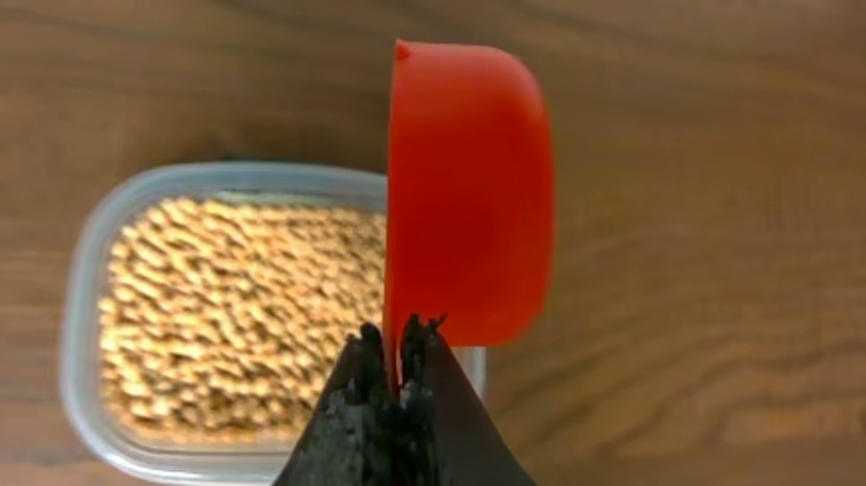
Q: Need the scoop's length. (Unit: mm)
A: 57 mm
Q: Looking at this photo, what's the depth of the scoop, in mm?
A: 111 mm
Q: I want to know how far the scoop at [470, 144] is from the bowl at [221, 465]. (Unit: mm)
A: 184 mm
